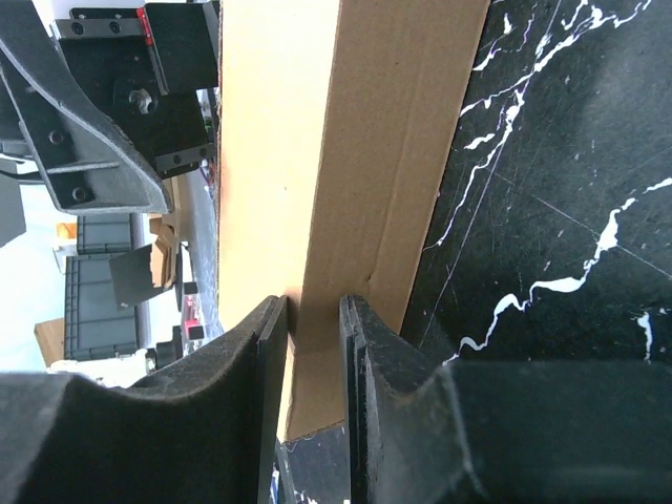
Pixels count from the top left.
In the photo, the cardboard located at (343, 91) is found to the right of the gripper.
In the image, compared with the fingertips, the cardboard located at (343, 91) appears higher.
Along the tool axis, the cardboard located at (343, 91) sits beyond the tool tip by 20 millimetres.
